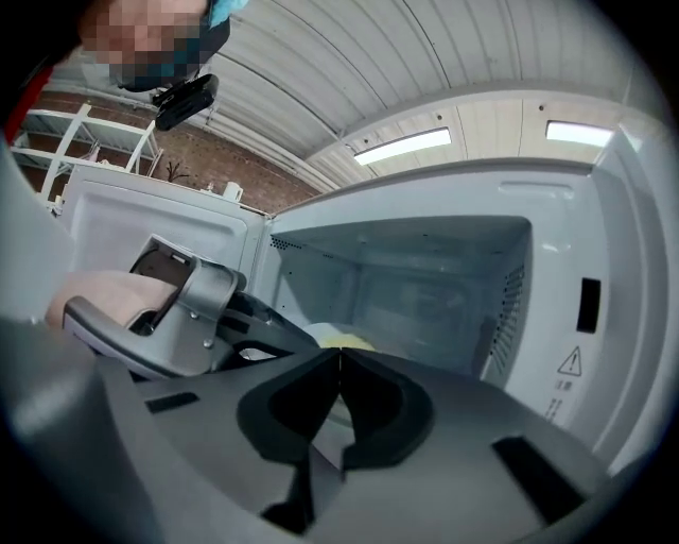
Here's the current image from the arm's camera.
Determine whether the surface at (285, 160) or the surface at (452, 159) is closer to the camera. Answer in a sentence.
In the comparison between the surface at (285, 160) and the surface at (452, 159), the closer to the camera is the surface at (452, 159).
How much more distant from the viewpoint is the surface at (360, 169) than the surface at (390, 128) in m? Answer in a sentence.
The distance from the camera to the surface at (360, 169) exceeds that to the surface at (390, 128) by 0.86m.
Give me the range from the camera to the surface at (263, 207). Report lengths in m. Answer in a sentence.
The z-distance from the camera to the surface at (263, 207) is 1.98m.
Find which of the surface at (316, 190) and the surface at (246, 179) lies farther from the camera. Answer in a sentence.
Out of the surface at (316, 190) and the surface at (246, 179), the one further from the camera is the surface at (316, 190).
